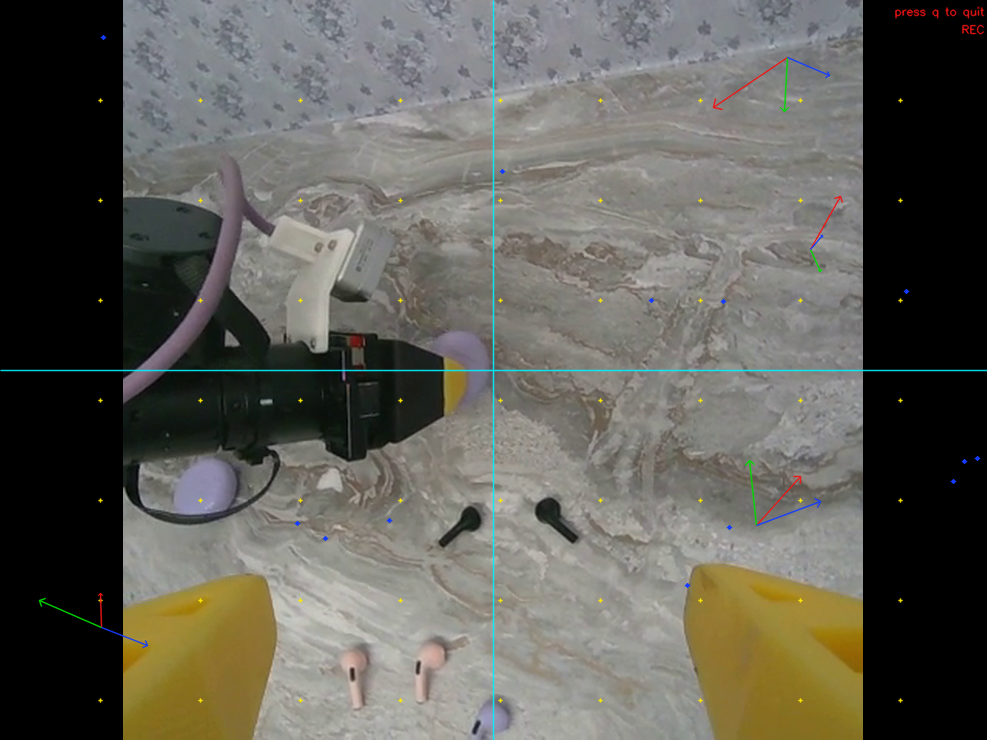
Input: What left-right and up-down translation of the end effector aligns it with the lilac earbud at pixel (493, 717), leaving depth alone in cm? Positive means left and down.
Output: (-1.0, 24.5)
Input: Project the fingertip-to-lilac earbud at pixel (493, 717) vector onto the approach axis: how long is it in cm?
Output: 14.4
